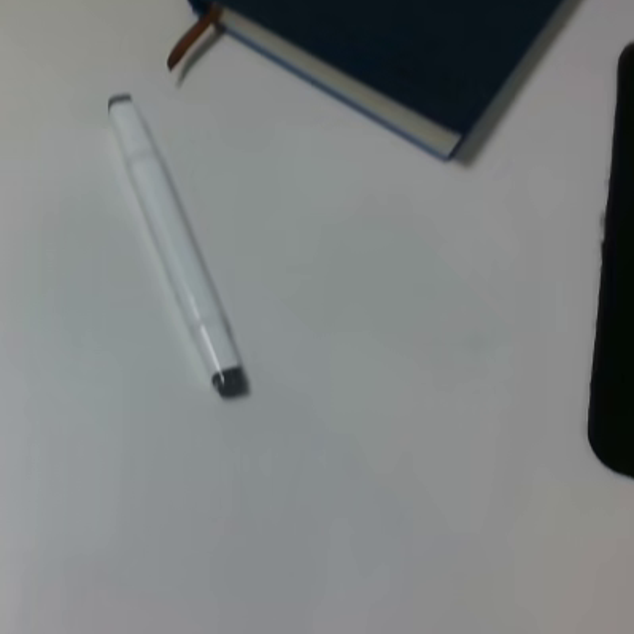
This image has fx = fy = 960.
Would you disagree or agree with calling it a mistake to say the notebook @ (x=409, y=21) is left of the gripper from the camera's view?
agree

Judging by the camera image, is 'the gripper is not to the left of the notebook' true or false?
false

